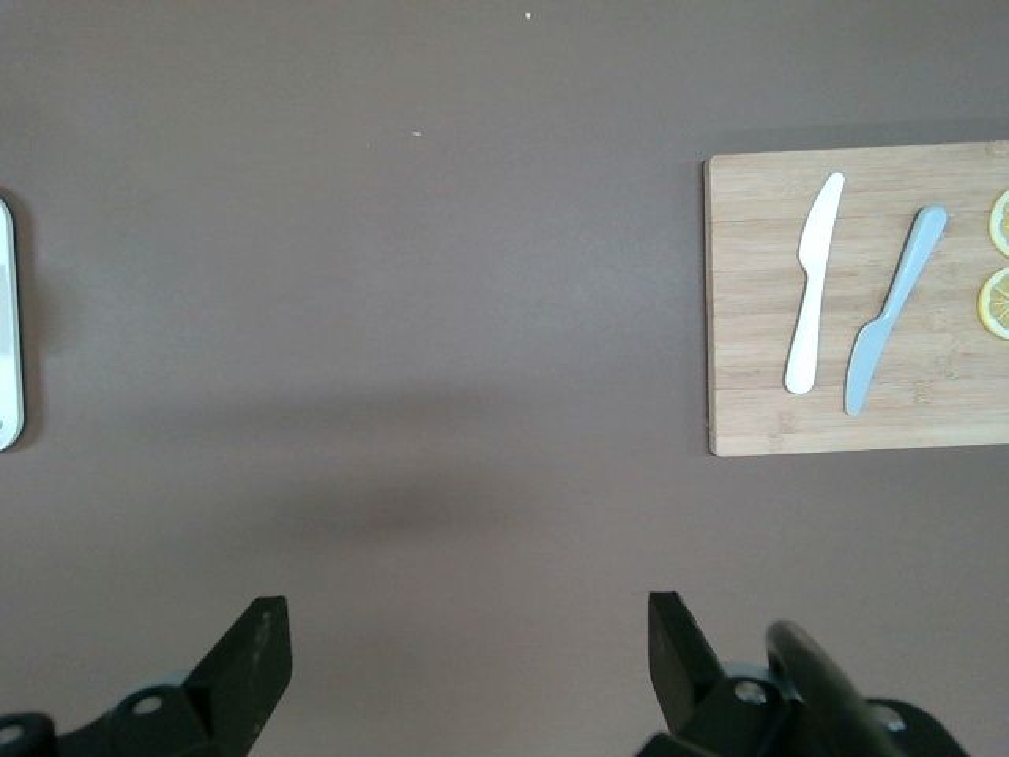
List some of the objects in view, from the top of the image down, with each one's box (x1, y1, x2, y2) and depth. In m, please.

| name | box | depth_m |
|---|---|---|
| wooden cutting board | [706, 140, 1009, 456] | 0.487 |
| white knife | [784, 172, 845, 394] | 0.475 |
| white knife | [0, 200, 24, 451] | 0.499 |
| light blue knife | [845, 205, 948, 416] | 0.474 |

